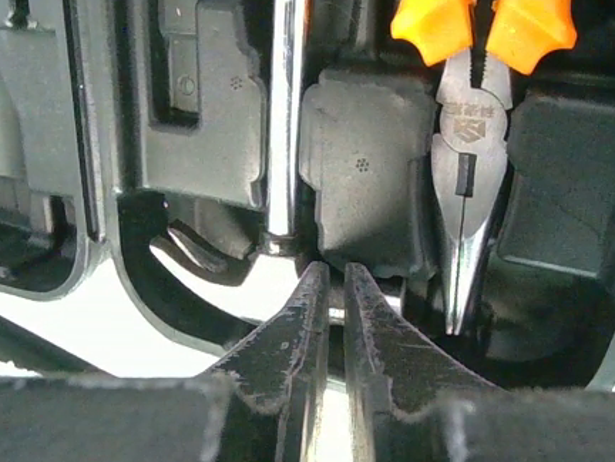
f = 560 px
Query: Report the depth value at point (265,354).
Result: 88 mm
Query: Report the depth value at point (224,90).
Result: 144 mm
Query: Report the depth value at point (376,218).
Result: 139 mm
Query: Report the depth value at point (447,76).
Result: 124 mm
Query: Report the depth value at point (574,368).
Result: 133 mm
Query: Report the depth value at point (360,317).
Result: 106 mm
